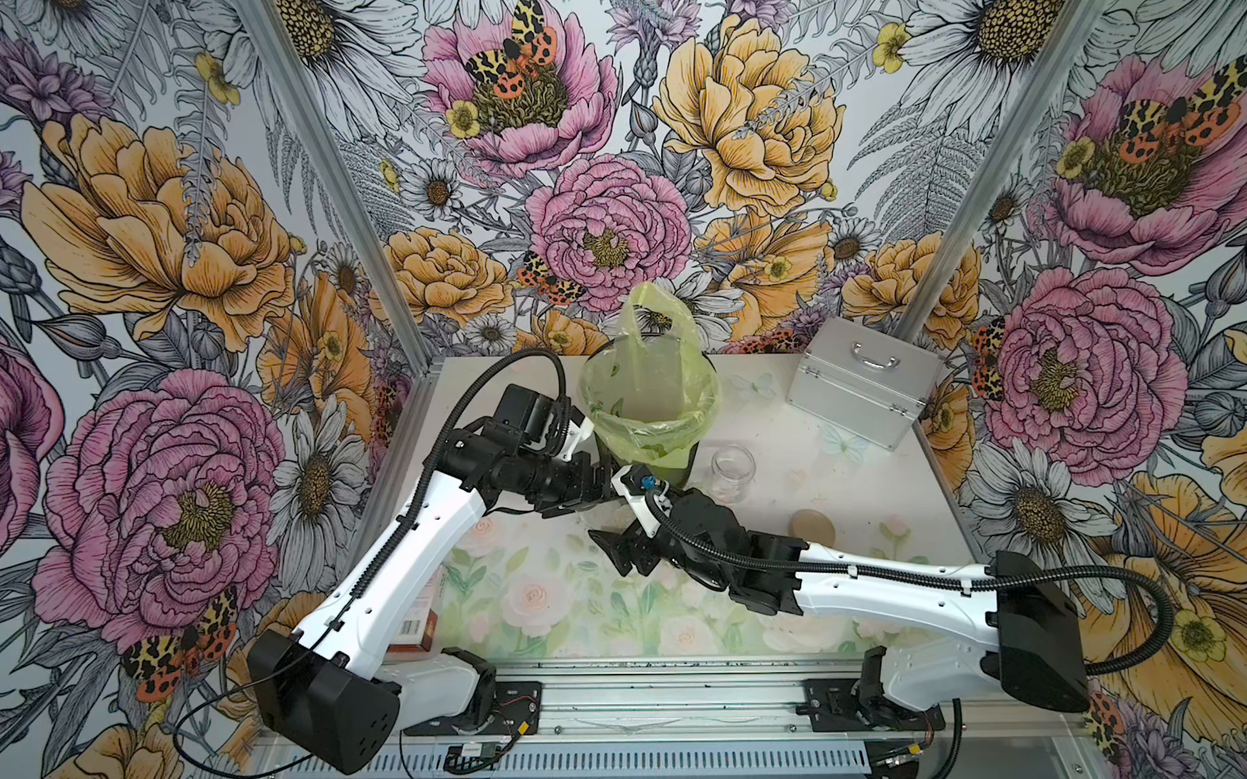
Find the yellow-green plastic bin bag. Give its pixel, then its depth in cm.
(651, 391), 98.7 cm
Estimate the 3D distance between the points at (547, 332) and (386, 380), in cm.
38.0
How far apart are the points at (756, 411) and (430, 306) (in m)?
0.798
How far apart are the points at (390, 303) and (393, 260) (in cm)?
9.9
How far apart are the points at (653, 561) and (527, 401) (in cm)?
27.4
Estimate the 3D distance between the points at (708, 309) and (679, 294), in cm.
8.8
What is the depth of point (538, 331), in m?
1.216
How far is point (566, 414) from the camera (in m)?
0.621
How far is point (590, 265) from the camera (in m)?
1.072
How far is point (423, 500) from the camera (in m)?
0.474
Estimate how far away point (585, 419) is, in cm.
72.1
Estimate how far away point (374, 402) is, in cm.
106.1
